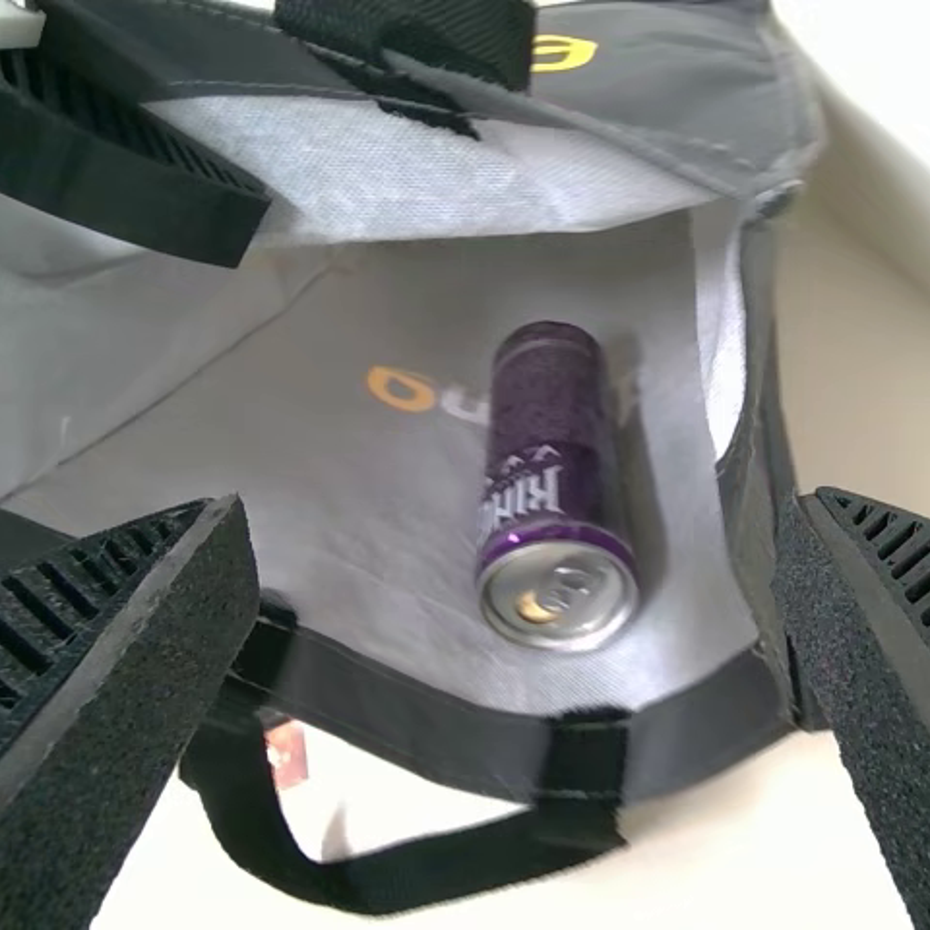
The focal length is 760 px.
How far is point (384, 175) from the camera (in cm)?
19.3
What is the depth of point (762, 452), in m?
0.157
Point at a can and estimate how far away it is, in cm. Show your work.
Pixel: (558, 589)
Edges: (482, 498), (616, 478)
Span in the image = sqrt((616 - 482)^2 + (498 - 478)^2) = 135 px
Actual span: about 5.1 cm
Depth = focal length * actual span / span in the image = 760 * 5.1 / 135 = 28.7 cm
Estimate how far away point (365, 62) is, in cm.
14.3
